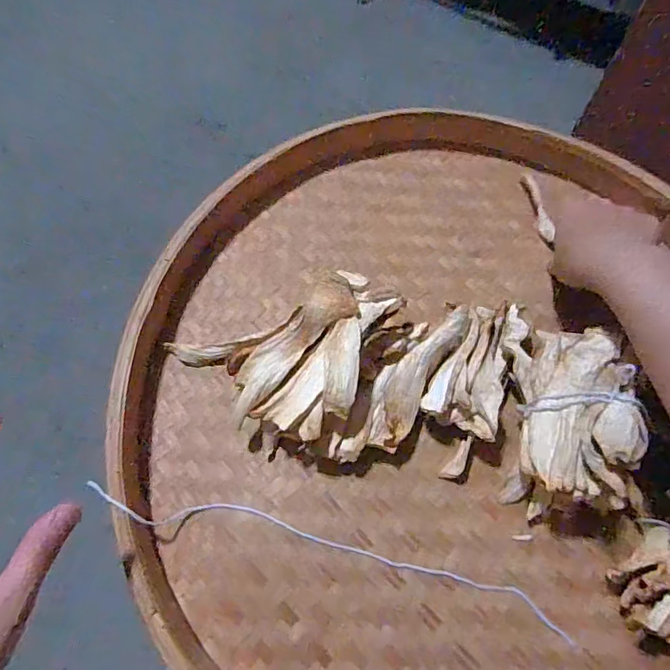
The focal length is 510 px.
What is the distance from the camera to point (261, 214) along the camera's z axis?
0.51m

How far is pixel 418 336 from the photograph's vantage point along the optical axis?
41.5 centimetres

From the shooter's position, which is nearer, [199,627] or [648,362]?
[648,362]

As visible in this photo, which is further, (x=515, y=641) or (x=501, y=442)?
(x=501, y=442)

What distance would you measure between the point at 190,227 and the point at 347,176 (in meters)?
0.18

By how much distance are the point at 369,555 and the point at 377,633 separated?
0.05m

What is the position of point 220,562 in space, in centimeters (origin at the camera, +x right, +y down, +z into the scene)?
(-8.6, 16.9, 37.6)

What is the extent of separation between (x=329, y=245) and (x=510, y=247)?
0.589ft

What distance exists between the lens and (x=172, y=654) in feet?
1.06

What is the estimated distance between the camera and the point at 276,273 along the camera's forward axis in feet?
1.58

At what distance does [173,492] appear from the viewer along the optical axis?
0.40m

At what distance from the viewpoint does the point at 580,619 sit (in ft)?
1.21

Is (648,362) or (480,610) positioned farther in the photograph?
(480,610)

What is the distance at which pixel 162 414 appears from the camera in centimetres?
42.9

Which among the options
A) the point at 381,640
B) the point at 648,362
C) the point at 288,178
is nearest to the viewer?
the point at 648,362

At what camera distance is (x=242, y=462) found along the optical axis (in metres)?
0.41

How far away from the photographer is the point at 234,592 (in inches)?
14.52

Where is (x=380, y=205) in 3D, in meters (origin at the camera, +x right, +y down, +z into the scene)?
(0.046, -0.133, 0.519)

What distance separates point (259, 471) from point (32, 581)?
167mm

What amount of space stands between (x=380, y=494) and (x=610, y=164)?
0.39 meters

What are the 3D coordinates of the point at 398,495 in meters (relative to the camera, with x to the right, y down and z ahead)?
(0.049, 0.125, 0.392)

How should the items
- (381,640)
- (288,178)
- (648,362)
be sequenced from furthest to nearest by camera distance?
(288,178) > (381,640) > (648,362)

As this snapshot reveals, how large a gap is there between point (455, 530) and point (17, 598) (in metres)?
0.28
